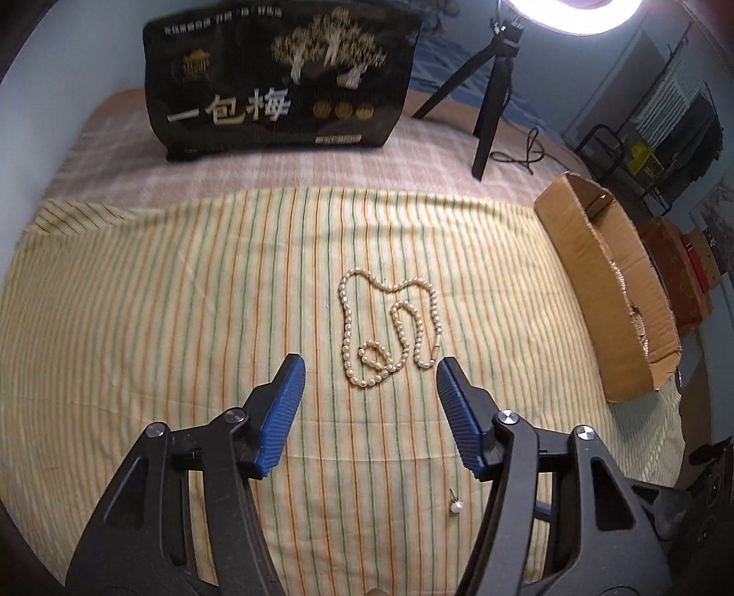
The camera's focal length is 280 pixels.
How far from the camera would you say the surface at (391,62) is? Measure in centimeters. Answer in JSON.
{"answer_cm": 19}
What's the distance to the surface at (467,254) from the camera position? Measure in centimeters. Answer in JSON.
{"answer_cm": 23}
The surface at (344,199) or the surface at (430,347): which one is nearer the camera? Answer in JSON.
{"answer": "surface at (430,347)"}
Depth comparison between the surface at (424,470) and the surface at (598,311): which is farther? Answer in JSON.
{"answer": "surface at (598,311)"}
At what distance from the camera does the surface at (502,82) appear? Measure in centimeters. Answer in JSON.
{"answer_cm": 23}
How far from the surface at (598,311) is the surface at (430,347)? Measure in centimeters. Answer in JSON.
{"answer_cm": 19}
